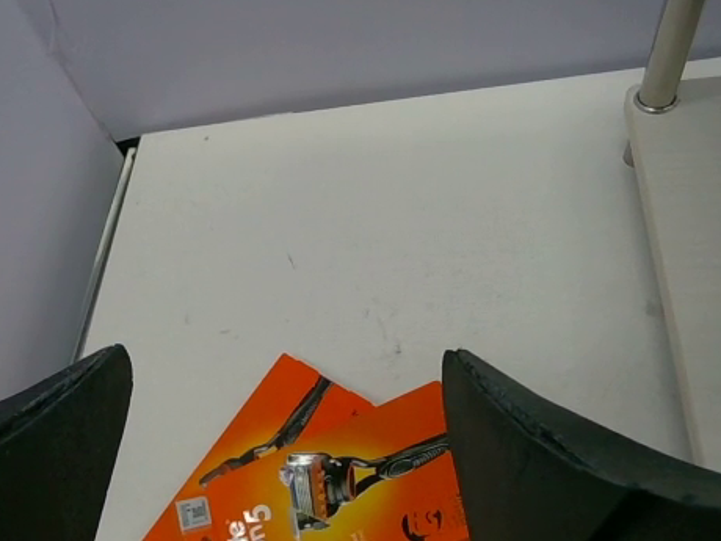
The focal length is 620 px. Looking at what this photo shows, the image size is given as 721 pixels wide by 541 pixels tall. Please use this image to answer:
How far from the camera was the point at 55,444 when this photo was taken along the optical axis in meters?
0.100

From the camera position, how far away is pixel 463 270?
518 millimetres

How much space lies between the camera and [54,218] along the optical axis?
1.892ft

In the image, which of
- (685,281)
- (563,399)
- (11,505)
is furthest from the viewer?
(563,399)

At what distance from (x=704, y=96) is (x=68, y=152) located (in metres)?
0.568

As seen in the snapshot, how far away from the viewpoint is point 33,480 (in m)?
0.092

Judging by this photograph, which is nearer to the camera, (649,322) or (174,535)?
(174,535)

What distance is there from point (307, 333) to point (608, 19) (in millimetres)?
383

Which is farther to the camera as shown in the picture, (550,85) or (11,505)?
(550,85)

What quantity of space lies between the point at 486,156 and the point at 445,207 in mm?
68

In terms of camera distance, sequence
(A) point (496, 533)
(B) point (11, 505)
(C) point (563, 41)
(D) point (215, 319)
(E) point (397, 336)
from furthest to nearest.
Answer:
1. (C) point (563, 41)
2. (D) point (215, 319)
3. (E) point (397, 336)
4. (A) point (496, 533)
5. (B) point (11, 505)

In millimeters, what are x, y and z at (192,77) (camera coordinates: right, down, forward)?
(-171, -195, 617)

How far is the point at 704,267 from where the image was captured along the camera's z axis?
1.350 feet

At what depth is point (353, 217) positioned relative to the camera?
567mm

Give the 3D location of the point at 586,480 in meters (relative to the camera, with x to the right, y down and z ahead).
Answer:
(0.027, 0.025, 0.075)

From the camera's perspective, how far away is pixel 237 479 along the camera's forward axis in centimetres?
40.6

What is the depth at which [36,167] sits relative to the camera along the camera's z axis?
55.8cm

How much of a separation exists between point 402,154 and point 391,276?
0.446ft

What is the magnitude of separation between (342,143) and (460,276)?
0.194m

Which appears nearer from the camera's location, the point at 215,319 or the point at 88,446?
the point at 88,446

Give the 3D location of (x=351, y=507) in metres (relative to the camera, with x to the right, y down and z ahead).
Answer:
(-0.006, 0.149, 0.383)

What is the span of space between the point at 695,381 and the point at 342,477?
0.719 feet

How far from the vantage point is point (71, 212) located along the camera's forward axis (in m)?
0.606
